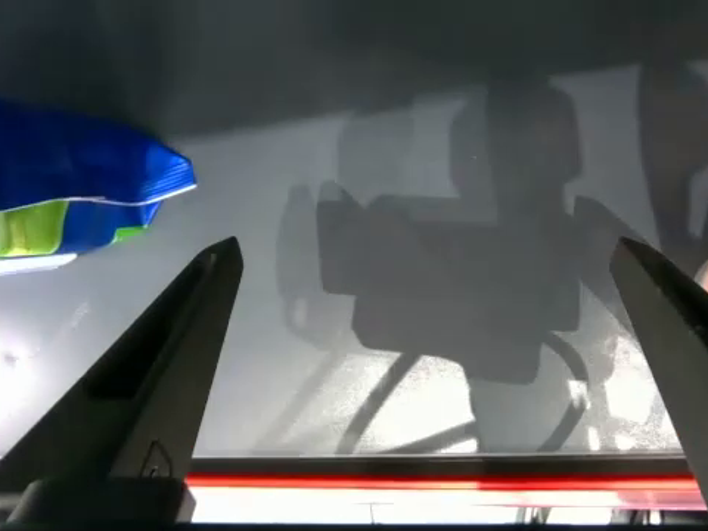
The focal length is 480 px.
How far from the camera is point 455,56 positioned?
0.581 ft

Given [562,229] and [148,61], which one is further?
[148,61]

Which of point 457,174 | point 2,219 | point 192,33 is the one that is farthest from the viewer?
point 192,33

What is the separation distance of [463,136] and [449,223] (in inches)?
1.28

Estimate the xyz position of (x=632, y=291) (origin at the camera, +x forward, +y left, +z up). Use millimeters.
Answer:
(109, -66, -6)

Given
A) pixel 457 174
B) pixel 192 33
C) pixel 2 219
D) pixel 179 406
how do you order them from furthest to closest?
pixel 192 33, pixel 457 174, pixel 2 219, pixel 179 406

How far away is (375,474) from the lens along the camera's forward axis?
0.181 metres

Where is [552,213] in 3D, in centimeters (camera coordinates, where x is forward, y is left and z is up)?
(16.6, -7.1, 1.8)

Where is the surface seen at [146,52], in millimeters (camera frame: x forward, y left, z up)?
(216, 89, 92)

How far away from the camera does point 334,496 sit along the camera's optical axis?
7.29 inches

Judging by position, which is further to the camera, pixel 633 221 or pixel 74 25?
pixel 74 25

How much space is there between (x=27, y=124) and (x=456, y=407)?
171 mm

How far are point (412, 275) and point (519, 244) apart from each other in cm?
4.1

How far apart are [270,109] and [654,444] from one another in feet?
0.616

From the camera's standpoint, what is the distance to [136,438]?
0.077 m

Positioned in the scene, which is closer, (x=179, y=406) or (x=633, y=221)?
(x=179, y=406)

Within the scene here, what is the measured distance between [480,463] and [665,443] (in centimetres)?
6.3

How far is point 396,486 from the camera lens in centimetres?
17.8

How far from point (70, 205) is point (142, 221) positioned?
0.127 ft

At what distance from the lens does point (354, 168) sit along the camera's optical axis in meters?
0.187

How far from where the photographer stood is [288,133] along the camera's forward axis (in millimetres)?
196

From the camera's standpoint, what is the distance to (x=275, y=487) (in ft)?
0.623

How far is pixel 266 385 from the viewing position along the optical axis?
194 millimetres
